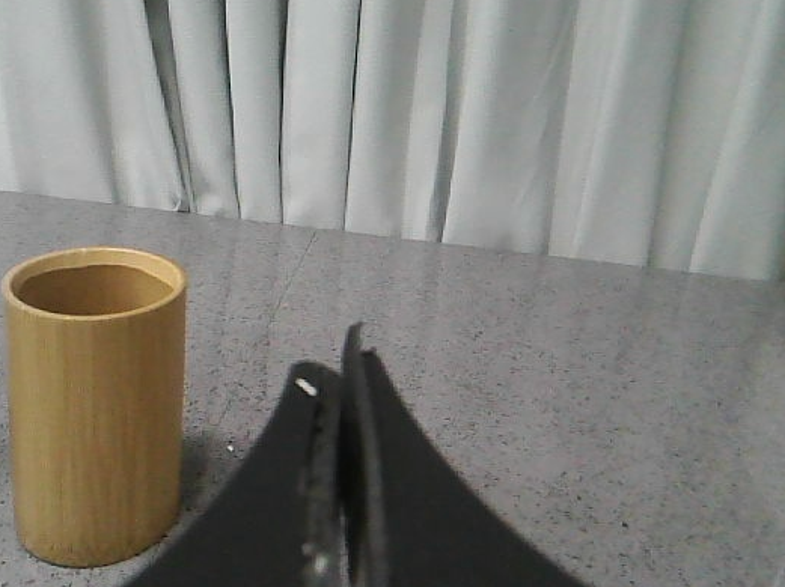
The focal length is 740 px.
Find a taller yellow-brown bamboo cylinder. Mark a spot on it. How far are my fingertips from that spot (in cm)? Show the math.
Where the fingertips would meet: at (342, 416), depth: about 11.7 cm
Taller yellow-brown bamboo cylinder: at (115, 321), depth: about 31.3 cm
Forward = object depth - fingertip depth = 31.3 - 11.7 = 19.6 cm
Right of the fingertips: about -9.1 cm
Down from the fingertips: about 1.4 cm
Distance = sqrt(forward^2 + right^2 + down^2) = sqrt(19.6^2 + (-9.1)^2 + 1.4^2) = 21.7 cm
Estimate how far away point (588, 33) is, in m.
0.744
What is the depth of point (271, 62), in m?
0.788
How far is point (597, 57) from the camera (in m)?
0.741
